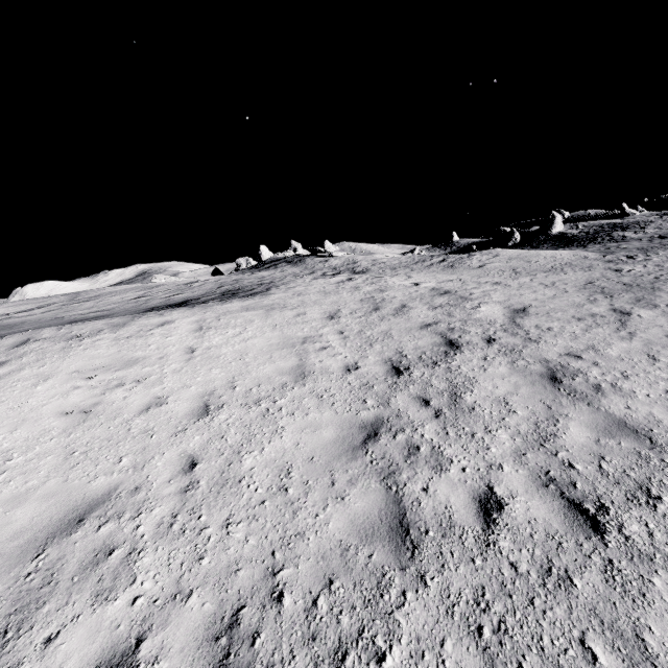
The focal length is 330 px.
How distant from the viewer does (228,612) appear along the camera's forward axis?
3.23 meters

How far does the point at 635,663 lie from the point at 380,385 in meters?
4.80

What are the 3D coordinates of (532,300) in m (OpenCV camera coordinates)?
(7.70, -1.31, 12.94)

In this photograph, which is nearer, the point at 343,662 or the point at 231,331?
the point at 343,662

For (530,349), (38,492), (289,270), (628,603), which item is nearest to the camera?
(628,603)

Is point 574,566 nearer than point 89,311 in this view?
Yes

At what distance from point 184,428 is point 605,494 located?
20.3 feet

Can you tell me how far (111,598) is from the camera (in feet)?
11.1

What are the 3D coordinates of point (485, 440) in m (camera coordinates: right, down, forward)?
(2.37, 1.67, 5.21)

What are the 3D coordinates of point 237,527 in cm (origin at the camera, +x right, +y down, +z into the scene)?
(-118, 236, 407)

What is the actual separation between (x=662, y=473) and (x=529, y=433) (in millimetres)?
1533

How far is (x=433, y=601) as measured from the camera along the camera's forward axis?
318 cm

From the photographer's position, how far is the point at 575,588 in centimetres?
321

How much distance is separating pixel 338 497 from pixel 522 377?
15.8 ft

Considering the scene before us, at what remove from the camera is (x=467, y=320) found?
10.8 m

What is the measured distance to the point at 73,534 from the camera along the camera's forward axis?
3992mm

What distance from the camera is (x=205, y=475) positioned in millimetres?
4785

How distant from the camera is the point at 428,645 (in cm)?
288

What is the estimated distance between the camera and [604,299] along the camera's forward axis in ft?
39.6

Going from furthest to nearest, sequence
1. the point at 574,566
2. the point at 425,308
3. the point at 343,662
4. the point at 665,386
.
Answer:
the point at 425,308, the point at 665,386, the point at 574,566, the point at 343,662

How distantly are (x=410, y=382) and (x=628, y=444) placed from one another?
3501 mm

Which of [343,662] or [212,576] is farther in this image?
[212,576]

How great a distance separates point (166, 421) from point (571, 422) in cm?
690
